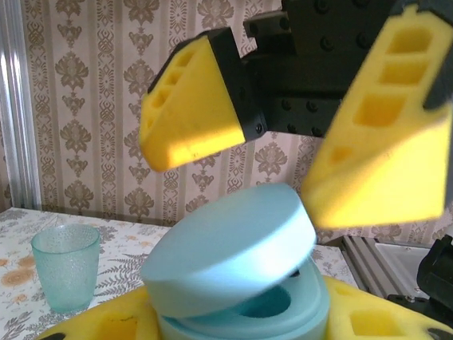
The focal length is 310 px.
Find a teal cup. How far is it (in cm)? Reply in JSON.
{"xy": [72, 257], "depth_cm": 36.9}
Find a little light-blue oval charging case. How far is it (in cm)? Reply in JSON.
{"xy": [239, 295], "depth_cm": 5.5}
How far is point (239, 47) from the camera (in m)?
0.599
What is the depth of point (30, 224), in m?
0.604
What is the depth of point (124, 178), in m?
0.690
